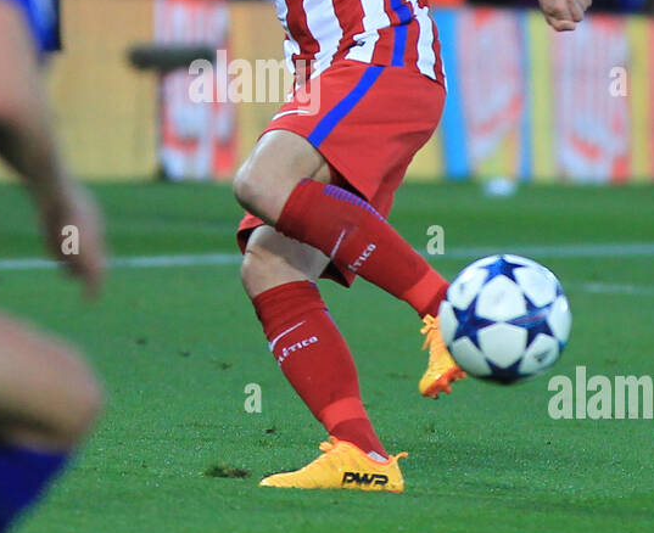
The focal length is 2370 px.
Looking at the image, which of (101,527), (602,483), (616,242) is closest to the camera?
(101,527)

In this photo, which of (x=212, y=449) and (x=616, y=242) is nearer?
(x=212, y=449)

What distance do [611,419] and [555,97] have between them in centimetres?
1238

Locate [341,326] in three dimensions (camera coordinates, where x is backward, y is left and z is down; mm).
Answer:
(-9227, -56, 233)

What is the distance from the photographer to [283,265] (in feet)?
19.4

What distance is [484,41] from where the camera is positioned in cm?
1854

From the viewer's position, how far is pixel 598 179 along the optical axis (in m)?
19.5

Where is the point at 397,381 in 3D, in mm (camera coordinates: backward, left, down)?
(-7745, -229, 373)

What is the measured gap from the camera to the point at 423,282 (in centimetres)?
601

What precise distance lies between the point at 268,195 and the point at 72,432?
8.30 ft

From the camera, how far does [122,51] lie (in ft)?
55.3

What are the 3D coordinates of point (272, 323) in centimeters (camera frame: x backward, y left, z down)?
(-585, 14, 14)

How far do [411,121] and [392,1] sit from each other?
315mm

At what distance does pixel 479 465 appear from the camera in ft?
20.1

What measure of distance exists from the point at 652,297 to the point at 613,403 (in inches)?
130

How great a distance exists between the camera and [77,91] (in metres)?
16.6

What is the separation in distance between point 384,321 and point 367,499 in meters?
4.04

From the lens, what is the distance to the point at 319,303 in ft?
19.4

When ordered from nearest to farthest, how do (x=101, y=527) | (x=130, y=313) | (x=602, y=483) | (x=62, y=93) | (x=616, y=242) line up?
1. (x=101, y=527)
2. (x=602, y=483)
3. (x=130, y=313)
4. (x=616, y=242)
5. (x=62, y=93)

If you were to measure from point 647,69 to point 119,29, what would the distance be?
5.00 m

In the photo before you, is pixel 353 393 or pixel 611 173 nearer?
pixel 353 393

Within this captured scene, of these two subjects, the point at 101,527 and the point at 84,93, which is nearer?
the point at 101,527

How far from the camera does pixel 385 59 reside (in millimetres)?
6081
